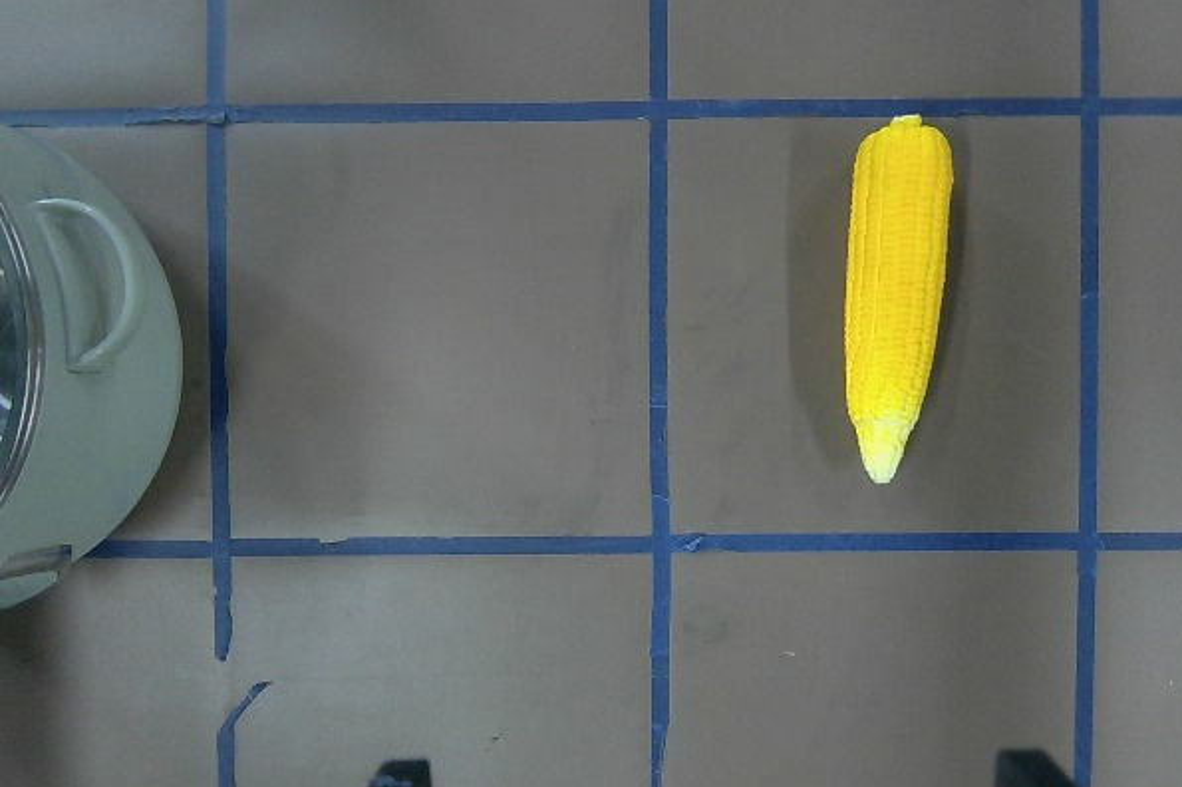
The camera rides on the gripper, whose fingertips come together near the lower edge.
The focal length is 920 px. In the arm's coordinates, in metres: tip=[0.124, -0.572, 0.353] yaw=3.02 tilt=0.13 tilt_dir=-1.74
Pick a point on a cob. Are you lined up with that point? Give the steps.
Cob: pixel (902, 173)
Where the gripper would land: (664, 563)
Error right in the image ≈ 0.121 m
Error up in the image ≈ 0.197 m
Image right, in the arm's axes = (cos(yaw), sin(yaw)) = (cos(3.02), sin(3.02)) = (-0.993, 0.121)
Image up, in the arm's axes = (-sin(yaw), cos(yaw)) = (-0.121, -0.993)
Move = error right × image right + error up × image up = 0.121 × (-0.993, 0.121) + 0.197 × (-0.121, -0.993) = (-0.144, -0.181) m
Target = tip + move = (0.124, -0.572) + (-0.144, -0.181) = (-0.020, -0.753) m
Length of the move = √((-0.144)² + (-0.181)²) = 0.231 m
Lined up (within 0.02 m)? 0.231 ≥ 0.02, so no
